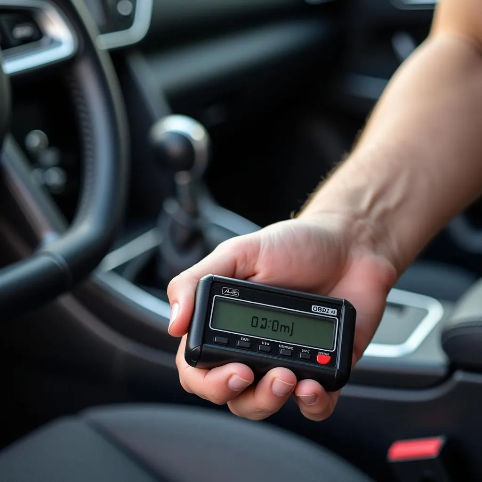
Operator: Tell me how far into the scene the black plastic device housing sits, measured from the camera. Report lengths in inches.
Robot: 26.7
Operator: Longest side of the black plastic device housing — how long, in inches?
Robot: 3.9
